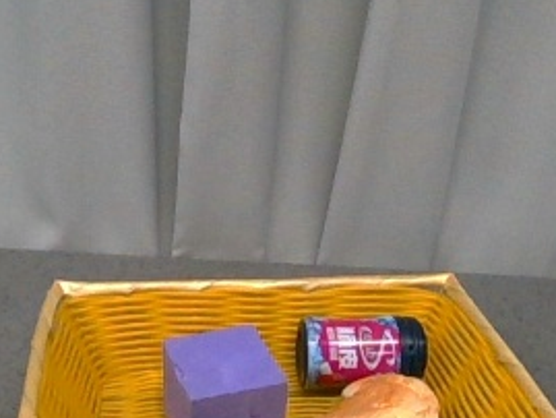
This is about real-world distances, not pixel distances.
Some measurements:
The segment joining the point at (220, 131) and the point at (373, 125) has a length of 4.7 in.
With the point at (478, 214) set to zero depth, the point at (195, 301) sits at -6.7 in.
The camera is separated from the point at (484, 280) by 28.8 in.
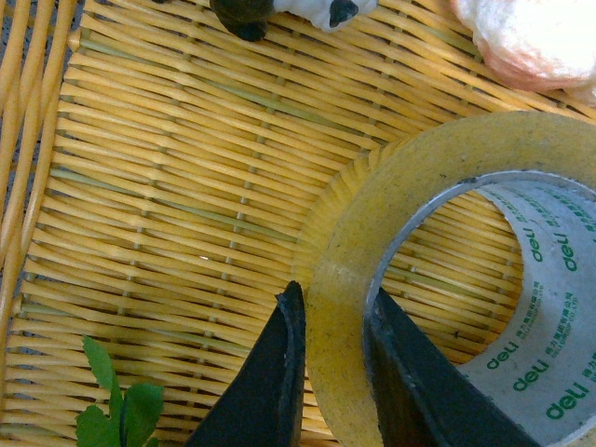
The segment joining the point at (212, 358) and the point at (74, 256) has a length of 2.4 in.
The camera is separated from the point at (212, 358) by 5.5 in.
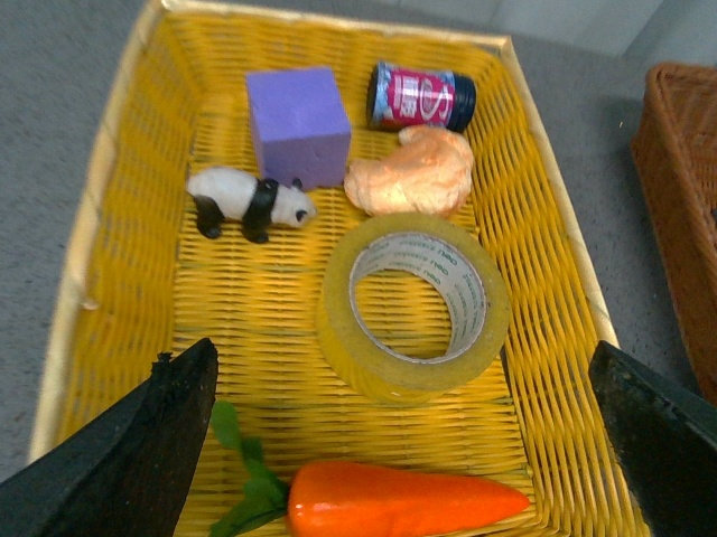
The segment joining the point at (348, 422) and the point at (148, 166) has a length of 7.9 in.
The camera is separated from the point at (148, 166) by 11.0 in.
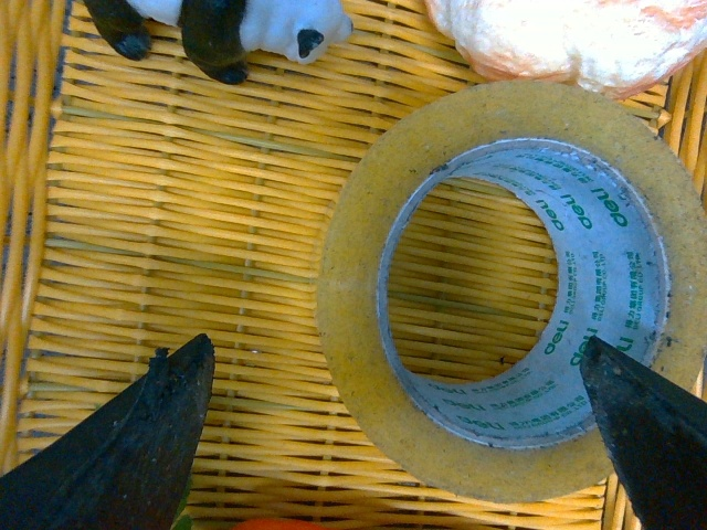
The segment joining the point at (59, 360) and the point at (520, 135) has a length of 6.2 in.
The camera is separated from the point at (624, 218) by 4.8 in.
